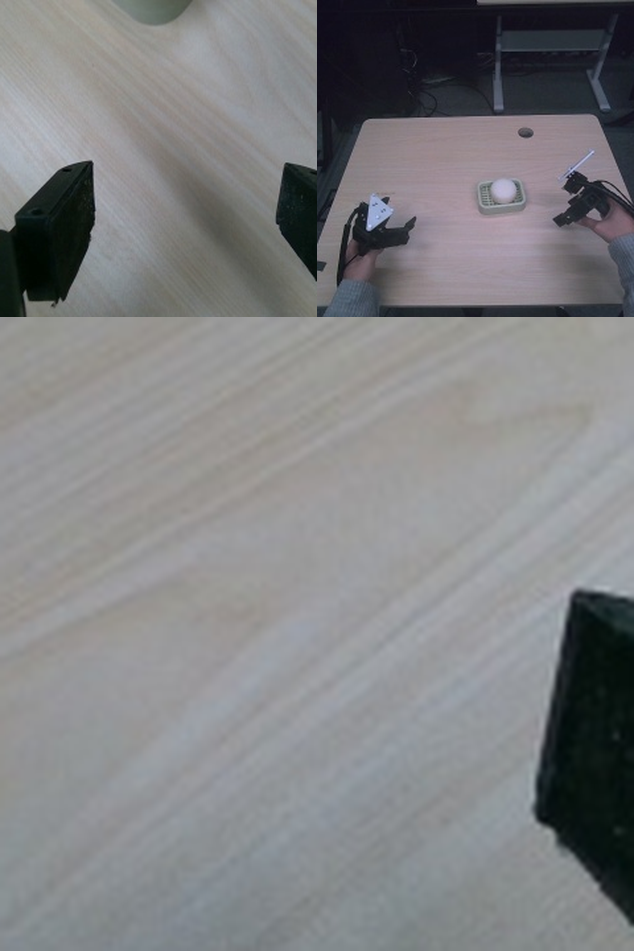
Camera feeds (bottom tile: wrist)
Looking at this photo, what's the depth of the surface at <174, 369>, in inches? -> 9.8
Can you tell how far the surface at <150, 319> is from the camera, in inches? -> 10.2
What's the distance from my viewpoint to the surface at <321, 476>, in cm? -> 22.5
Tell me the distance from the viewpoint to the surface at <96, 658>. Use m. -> 0.201
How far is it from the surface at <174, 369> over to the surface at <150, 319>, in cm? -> 2.0
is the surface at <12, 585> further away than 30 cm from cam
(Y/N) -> N
